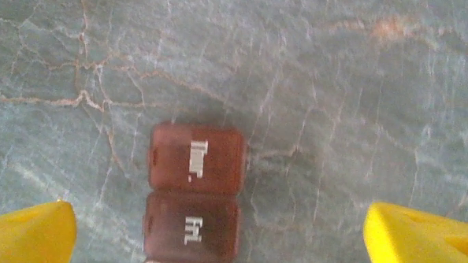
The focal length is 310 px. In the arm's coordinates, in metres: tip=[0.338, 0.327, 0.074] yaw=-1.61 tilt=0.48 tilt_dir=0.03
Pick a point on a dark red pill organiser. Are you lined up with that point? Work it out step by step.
Dark red pill organiser: at (195, 161)
Going straight down, the gripper lands at: (222, 189)
Offset right in the image ≈ -0.011 m
Offset up in the image ≈ 0.012 m
Image right, in the arm's axes = (cos(yaw), sin(yaw)) = (cos(-1.61), sin(-1.61)) = (-0.039, -0.999)
Image up, in the arm's axes = (-sin(yaw), cos(yaw)) = (0.999, -0.039)
Move = offset right · image right + offset up · image up = -0.011 · (-0.039, -0.999) + 0.012 · (0.999, -0.039) = (0.012, 0.011) m
Goal = tip + move = (0.338, 0.327) + (0.012, 0.011) = (0.350, 0.338) m
Length of the move = √(0.012² + 0.011²) = 0.016 m
Lined up (within 0.02 m)? 0.016 < 0.02, so yes
